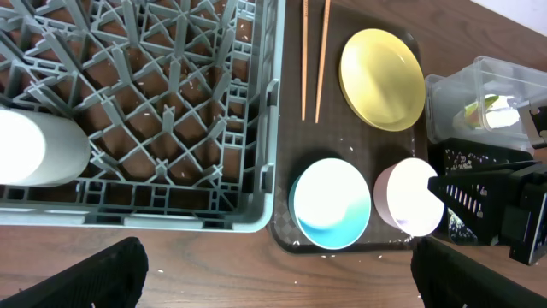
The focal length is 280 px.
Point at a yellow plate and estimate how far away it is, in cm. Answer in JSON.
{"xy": [382, 85], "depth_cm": 49.1}
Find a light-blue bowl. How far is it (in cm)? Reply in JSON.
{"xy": [329, 195], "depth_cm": 41.3}
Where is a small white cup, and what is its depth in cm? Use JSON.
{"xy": [44, 142], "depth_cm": 22.2}
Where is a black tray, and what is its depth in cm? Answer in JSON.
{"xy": [340, 138], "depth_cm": 44.5}
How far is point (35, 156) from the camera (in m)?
0.22
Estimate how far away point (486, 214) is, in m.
0.24
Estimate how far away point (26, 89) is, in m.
0.28
